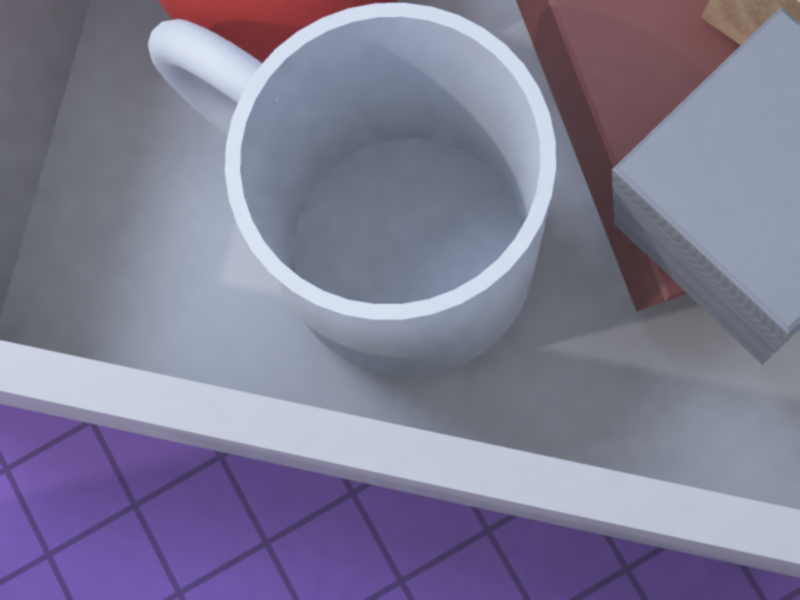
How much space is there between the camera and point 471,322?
0.26 meters

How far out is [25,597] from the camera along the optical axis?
302 millimetres

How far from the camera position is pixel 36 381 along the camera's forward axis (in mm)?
237

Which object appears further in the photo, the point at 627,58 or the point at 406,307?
the point at 627,58

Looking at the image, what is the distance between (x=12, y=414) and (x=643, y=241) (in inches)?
6.60

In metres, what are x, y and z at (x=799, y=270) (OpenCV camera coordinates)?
(0.073, -0.005, 0.220)

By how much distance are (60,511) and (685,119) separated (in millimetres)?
184

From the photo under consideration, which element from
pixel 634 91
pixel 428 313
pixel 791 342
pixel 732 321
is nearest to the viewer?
pixel 428 313

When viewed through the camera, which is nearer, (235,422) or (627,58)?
(235,422)

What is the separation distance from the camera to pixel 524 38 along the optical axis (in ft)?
1.06

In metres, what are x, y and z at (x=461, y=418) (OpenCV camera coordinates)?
(0.016, 0.030, 0.302)

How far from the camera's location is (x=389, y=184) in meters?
0.31

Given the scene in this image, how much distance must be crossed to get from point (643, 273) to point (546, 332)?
3.8 cm

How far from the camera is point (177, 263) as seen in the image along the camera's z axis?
1.033ft

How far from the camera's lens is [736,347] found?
0.30 m

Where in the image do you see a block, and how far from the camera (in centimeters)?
(728,190), 22.5 centimeters

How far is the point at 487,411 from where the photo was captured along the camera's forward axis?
0.30m

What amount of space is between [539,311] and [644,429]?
4.0cm
